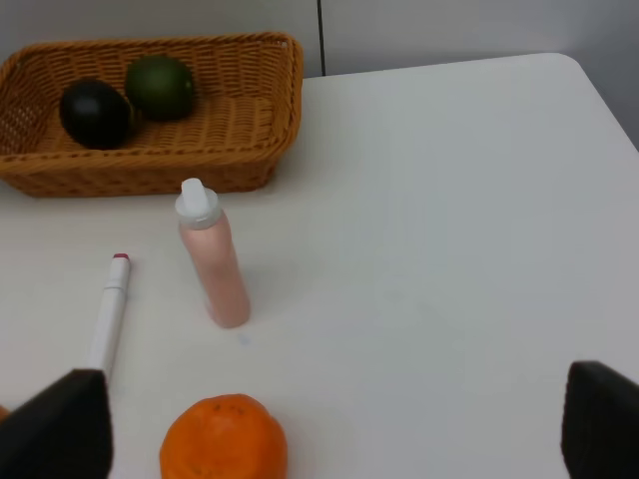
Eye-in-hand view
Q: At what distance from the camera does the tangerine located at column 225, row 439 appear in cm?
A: around 33.8 centimetres
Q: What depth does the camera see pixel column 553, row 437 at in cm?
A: around 38.0 centimetres
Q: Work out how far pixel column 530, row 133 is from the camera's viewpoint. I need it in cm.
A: around 58.3 centimetres
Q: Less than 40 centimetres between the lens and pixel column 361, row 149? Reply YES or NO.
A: NO
